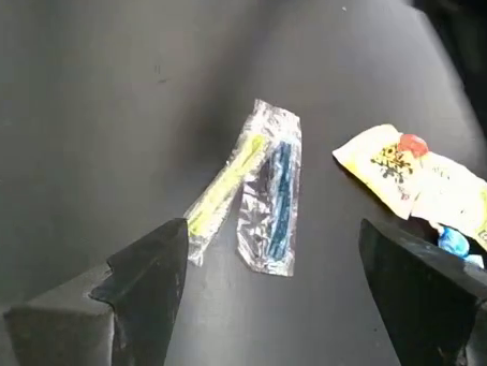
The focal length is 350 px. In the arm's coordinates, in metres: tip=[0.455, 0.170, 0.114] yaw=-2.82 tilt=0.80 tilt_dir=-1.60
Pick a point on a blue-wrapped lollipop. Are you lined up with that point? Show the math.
Blue-wrapped lollipop: at (455, 240)
Going straight down, the gripper lands at: (196, 270)
Offset right in the image ≈ 0.203 m
Offset up in the image ≈ 0.029 m
Image right, in the arm's axes = (cos(yaw), sin(yaw)) = (cos(-2.82), sin(-2.82)) = (-0.949, -0.316)
Image up, in the arm's axes = (-sin(yaw), cos(yaw)) = (0.316, -0.949)
Move = offset right * image right + offset up * image up = 0.203 * (-0.949, -0.316) + 0.029 * (0.316, -0.949) = (-0.183, -0.092) m
New position = tip + move = (0.455, 0.170) + (-0.183, -0.092) = (0.272, 0.078) m
Length of the move = sqrt((-0.183)^2 + (-0.092)^2) = 0.205 m
Lined up (within 0.02 m)? 0.205 >= 0.02, so no
